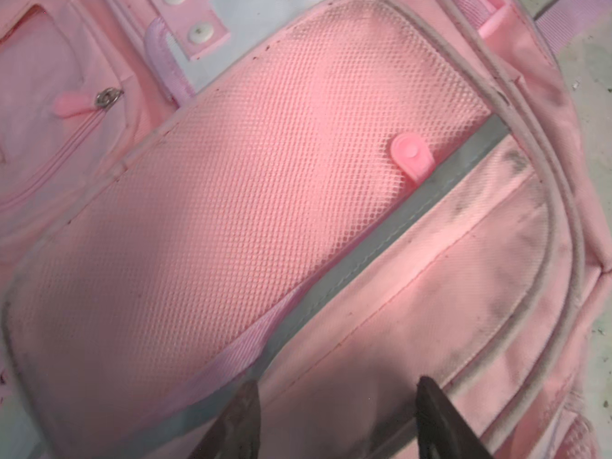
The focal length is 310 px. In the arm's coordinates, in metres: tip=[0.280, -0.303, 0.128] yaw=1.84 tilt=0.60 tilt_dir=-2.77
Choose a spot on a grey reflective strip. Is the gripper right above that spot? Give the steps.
Grey reflective strip: pixel (422, 209)
Going straight down, the gripper lands at: (337, 370)
Gap right in the image ≈ 0.030 m
Gap up in the image ≈ 0.053 m
Image right, in the arm's axes = (cos(yaw), sin(yaw)) = (cos(1.84), sin(1.84)) = (-0.266, 0.964)
Image up, in the arm's axes = (-sin(yaw), cos(yaw)) = (-0.964, -0.266)
Move = gap right × image right + gap up × image up = 0.030 × (-0.266, 0.964) + 0.053 × (-0.964, -0.266) = (-0.059, 0.015) m
New position = tip + move = (0.280, -0.303) + (-0.059, 0.015) = (0.221, -0.288) m
Distance to move = √((-0.059)² + 0.015²) = 0.061 m
Lined up (within 0.02 m)? 0.061 ≥ 0.02, so no
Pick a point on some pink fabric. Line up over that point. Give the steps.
Pink fabric: pixel (242, 200)
Going straight down, the gripper lands at: (337, 370)
Gap right in the image ≈ -0.040 m
Gap up in the image ≈ 0.060 m
Image right, in the arm's axes = (cos(yaw), sin(yaw)) = (cos(1.84), sin(1.84)) = (-0.266, 0.964)
Image up, in the arm's axes = (-sin(yaw), cos(yaw)) = (-0.964, -0.266)
Move = gap right × image right + gap up × image up = -0.040 × (-0.266, 0.964) + 0.060 × (-0.964, -0.266) = (-0.047, -0.055) m
New position = tip + move = (0.280, -0.303) + (-0.047, -0.055) = (0.233, -0.358) m
Distance to move = √((-0.047)² + (-0.055)²) = 0.072 m
Already lined up (within 0.02 m)? 0.072 ≥ 0.02, so no
